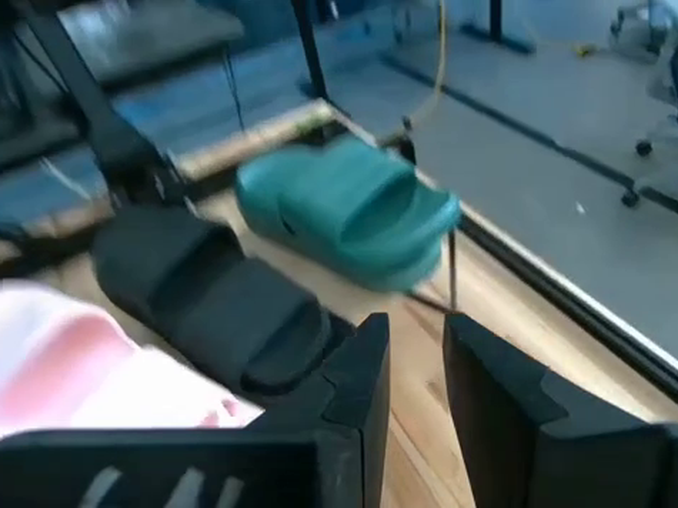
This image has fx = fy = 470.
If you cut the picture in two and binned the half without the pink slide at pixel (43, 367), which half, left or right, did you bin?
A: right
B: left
A
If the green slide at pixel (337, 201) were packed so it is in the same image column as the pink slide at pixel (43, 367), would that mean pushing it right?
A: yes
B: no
B
